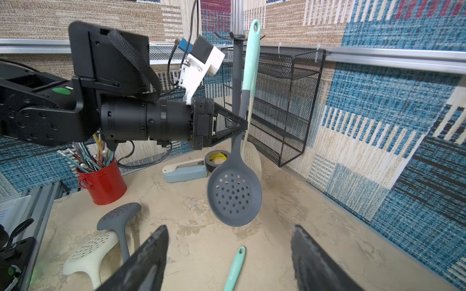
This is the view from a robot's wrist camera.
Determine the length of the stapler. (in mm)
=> The estimated length of the stapler is 143 millimetres.
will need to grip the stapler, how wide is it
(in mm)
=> Side to side, the width of the stapler is about 65 millimetres.
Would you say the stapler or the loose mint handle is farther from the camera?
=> From the camera's viewpoint, the farther of the stapler and the loose mint handle is the stapler.
